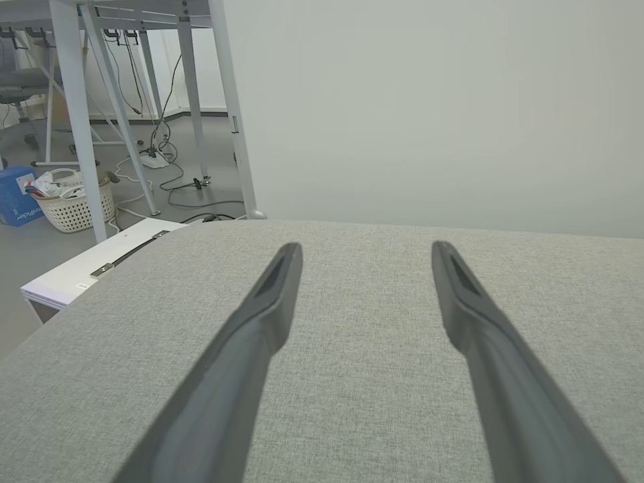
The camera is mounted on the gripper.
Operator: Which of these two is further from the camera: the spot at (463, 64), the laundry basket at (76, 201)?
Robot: The laundry basket at (76, 201) is deeper.
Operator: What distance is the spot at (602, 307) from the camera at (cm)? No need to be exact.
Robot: It's 27 centimeters away.
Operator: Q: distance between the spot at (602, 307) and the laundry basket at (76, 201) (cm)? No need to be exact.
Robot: Around 149 centimeters, point to point.
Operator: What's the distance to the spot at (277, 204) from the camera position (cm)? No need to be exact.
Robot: The depth is 76 centimeters.
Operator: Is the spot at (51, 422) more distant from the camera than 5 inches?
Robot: yes
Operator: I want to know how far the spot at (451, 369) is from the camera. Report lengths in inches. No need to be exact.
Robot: It's about 9 inches away.
